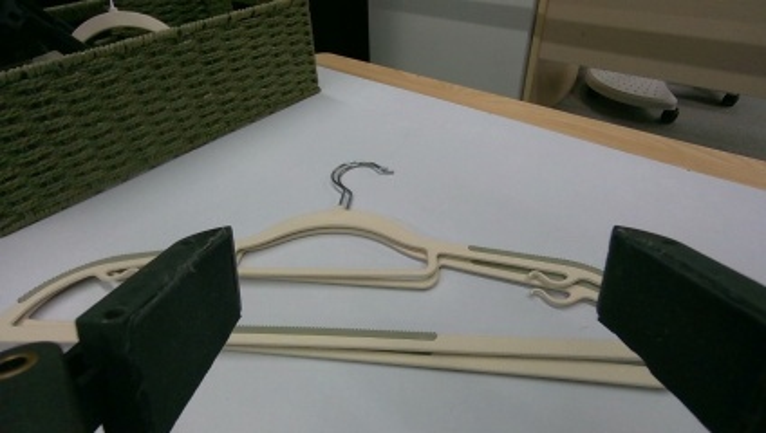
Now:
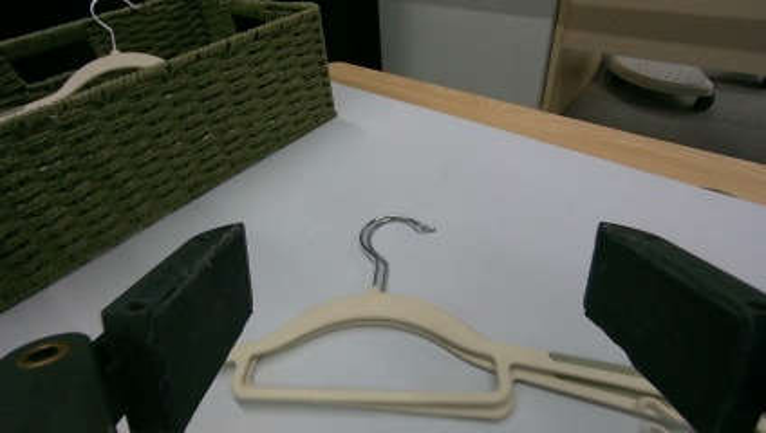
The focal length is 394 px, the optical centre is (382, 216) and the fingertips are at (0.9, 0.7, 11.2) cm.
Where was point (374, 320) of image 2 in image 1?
[337, 228]
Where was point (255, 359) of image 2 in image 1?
[241, 253]
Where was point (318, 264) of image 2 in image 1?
[296, 193]
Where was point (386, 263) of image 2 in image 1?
[351, 193]
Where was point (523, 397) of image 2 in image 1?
[446, 277]
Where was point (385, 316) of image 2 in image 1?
[345, 224]
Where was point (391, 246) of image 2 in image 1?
[357, 184]
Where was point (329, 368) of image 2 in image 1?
[299, 258]
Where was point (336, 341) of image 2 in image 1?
[306, 243]
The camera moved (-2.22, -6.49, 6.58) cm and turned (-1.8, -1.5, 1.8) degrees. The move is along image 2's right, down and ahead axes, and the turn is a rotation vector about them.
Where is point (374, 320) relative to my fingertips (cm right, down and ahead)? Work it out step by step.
Same point in image 1: (337, 228)
Lens distortion: small
With the camera's turn undone = (337, 228) rotated by (1.8, 1.5, -1.8) degrees = (348, 217)
Disparity in y = 217 − 320 = -103 px
Pixels from centre = 217 − 216 = 1 px
Depth = (focal length × move down − pixels from centre × move ahead) / disparity = (394 × (-6.49) − 1 × 6.58) / (-103) = (-2557.06 − 6.58) / (-103) = -2563.64 / (-103) = 24.9 cm
Right of the camera = (x − centre x) × depth / focal length = (374 − 382) × 24.9 / 394 = -0.5 cm
Down from the camera = (y − centre y) × depth / focal length = (320 − 216) × 24.9 / 394 = 6.6 cm
Offset = (right, down, depth) − fingertips = (-0.5, 6.6, 24.9) − (0.9, 0.7, 11.2) = (-1.4, 5.9, 13.7) cm
Between the fingers? no
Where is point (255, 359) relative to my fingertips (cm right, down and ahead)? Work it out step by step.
Same point in image 1: (241, 253)
Lens distortion: small
With the camera's turn undone = (241, 253) rotated by (1.8, 1.5, -1.8) degrees = (254, 244)
Disparity in y = 244 − 359 = -115 px
Pixels from centre = 244 − 216 = 28 px
Depth = (focal length × move down − pixels from centre × move ahead) / disparity = (394 × (-6.49) − 28 × 6.58) / (-115) = (-2557.06 − 184.24) / (-115) = -2741.3 / (-115) = 23.8 cm
Right of the camera ≈ -7.7 cm
Down from the camera ≈ 8.8 cm
Offset = (right, down, depth) − fingertips = (-7.7, 8.8, 23.8) − (0.9, 0.7, 11.2) = (-8.6, 8.1, 12.6) cm
Between the fingers? no
